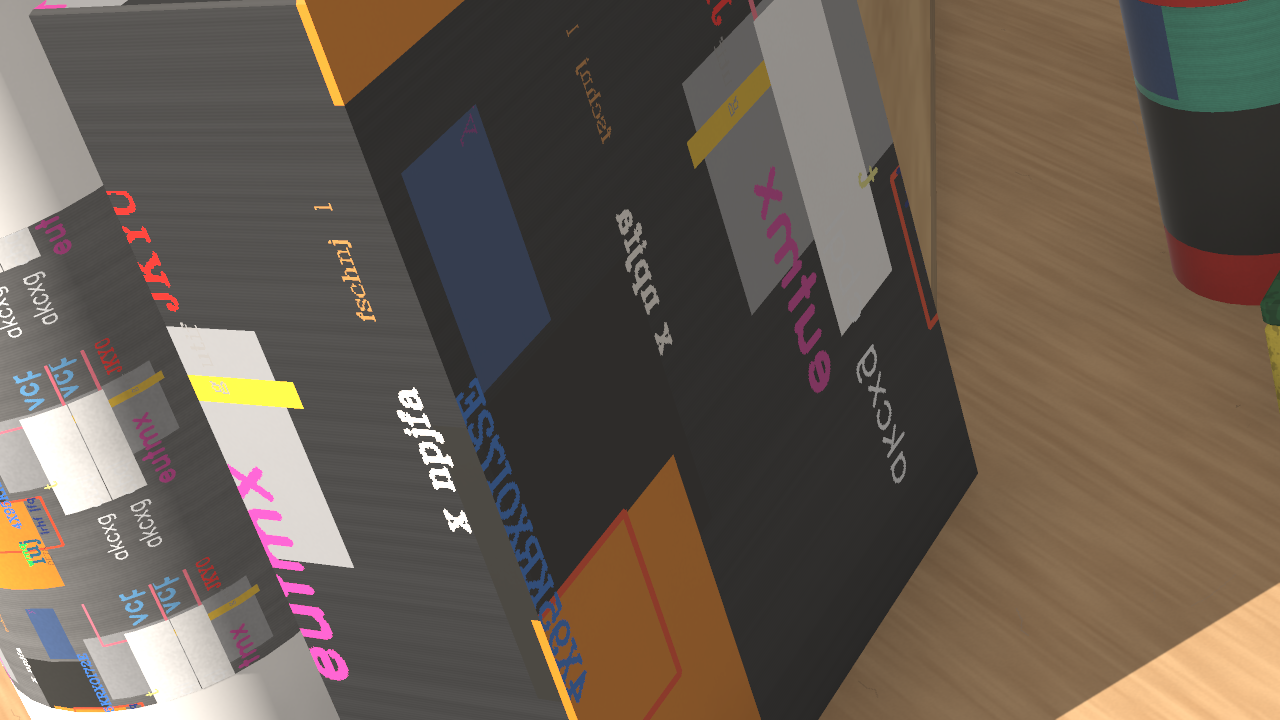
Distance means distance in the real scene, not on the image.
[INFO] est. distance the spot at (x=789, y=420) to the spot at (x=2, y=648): 0.184 m
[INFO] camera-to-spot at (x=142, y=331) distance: 0.502 m
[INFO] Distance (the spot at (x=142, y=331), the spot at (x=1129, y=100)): 0.349 m
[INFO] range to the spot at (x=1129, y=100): 0.735 m
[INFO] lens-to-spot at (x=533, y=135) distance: 0.433 m
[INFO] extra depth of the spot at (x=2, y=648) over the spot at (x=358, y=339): 0.125 m
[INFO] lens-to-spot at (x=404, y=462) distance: 0.435 m
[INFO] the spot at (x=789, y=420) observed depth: 0.514 m
